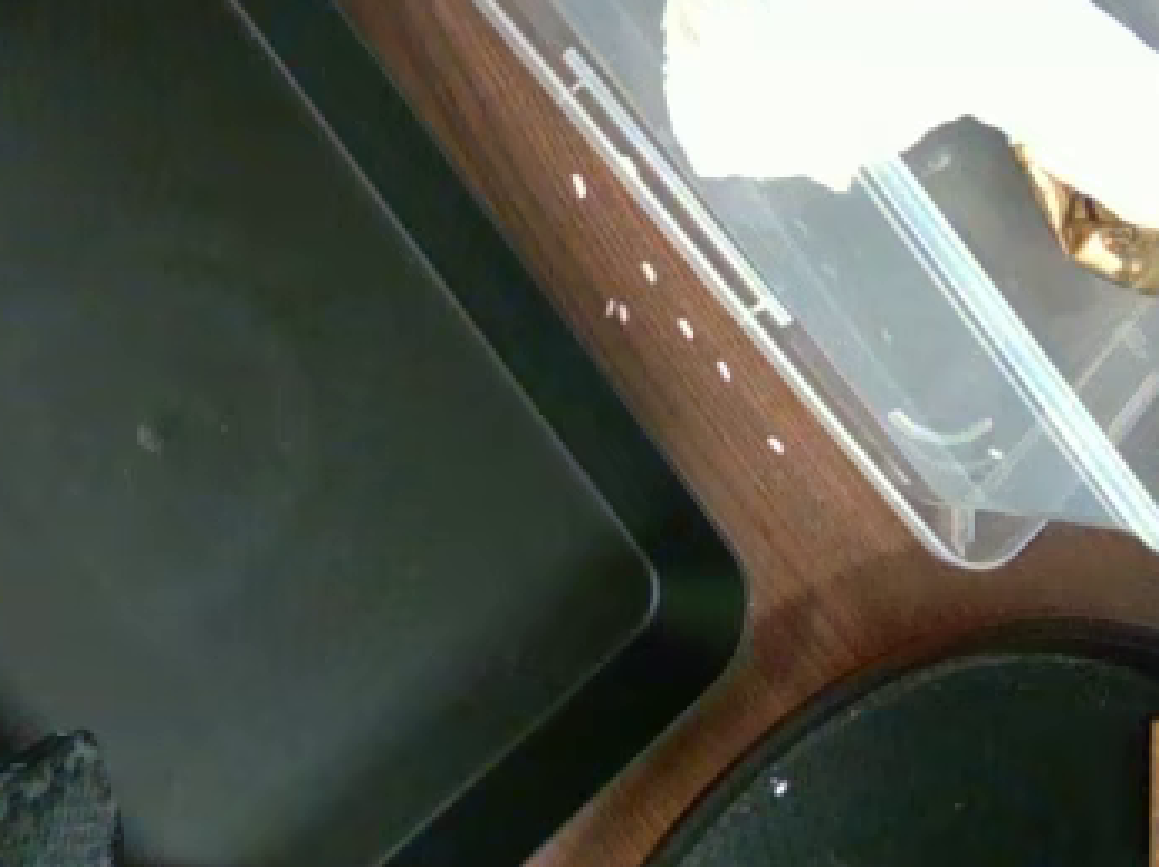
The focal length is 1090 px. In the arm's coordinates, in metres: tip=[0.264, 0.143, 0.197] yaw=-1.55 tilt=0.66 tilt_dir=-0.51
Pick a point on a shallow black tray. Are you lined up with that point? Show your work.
Shallow black tray: pixel (105, 433)
Spot straight below the gripper: (359, 600)
Gap right in the image ≈ -0.064 m
Gap up in the image ≈ 0.042 m
Image right, in the arm's axes = (cos(yaw), sin(yaw)) = (cos(-1.55), sin(-1.55)) = (0.021, -1.000)
Image up, in the arm's axes = (-sin(yaw), cos(yaw)) = (1.000, 0.021)
Move = gap right × image right + gap up × image up = -0.064 × (0.021, -1.000) + 0.042 × (1.000, 0.021) = (0.041, 0.065) m
Target = tip + move = (0.264, 0.143) + (0.041, 0.065) = (0.305, 0.208) m
Length of the move = √(0.041² + 0.065²) = 0.077 m
Lined up (within 0.02 m)? 0.077 ≥ 0.02, so no
